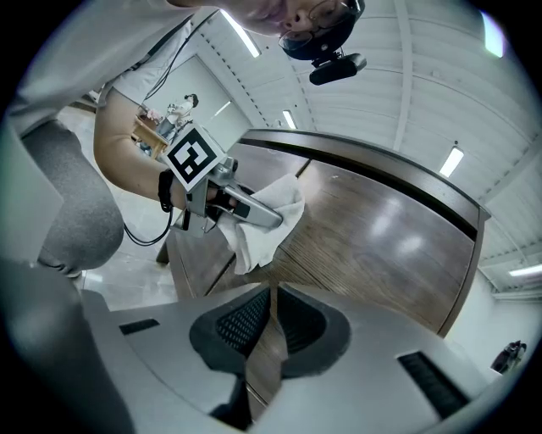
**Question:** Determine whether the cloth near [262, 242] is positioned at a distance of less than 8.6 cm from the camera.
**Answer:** No.

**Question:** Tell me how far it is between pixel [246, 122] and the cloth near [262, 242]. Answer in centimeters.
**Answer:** 502.1

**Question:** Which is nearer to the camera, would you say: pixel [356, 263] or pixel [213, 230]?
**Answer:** pixel [356, 263]

